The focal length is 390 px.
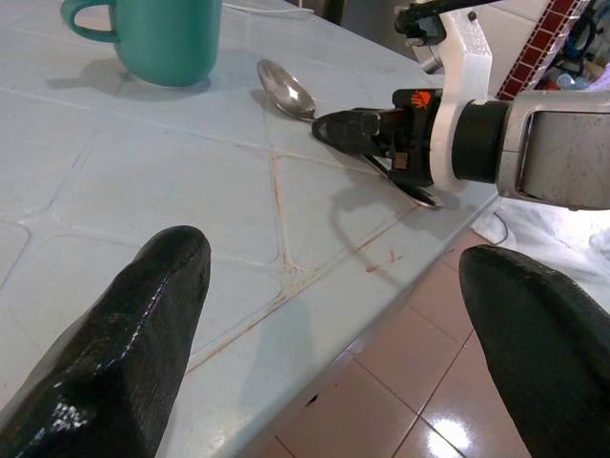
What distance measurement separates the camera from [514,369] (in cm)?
7.6

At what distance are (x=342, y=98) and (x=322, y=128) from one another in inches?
4.05

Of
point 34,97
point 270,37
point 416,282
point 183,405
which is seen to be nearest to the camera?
point 183,405

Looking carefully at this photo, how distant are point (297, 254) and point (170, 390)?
127mm

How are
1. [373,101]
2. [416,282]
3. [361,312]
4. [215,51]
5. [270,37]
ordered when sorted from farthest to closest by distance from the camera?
[270,37]
[373,101]
[215,51]
[416,282]
[361,312]

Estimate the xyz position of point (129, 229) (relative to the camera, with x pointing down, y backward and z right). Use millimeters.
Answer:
(1, -182, -86)

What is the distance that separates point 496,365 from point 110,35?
308 mm

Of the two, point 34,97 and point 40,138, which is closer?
point 40,138

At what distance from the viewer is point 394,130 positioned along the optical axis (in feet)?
0.794

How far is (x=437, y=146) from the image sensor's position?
0.222m

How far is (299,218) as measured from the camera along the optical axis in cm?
22.1

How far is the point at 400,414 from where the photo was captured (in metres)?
0.906

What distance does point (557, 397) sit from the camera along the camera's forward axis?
6.5 centimetres

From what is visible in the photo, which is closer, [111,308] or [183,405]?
[111,308]

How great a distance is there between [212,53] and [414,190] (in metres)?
0.190

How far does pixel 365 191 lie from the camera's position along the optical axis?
257mm

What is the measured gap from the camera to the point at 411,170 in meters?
0.248

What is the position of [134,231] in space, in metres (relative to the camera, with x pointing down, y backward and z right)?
(0.002, -0.182, -0.083)

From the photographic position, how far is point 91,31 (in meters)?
0.261

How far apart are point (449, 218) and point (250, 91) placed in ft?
0.652

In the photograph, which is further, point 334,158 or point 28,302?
point 334,158

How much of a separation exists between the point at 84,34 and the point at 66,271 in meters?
0.188

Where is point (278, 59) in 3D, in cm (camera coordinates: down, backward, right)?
(-18.0, -40.9, -3.2)
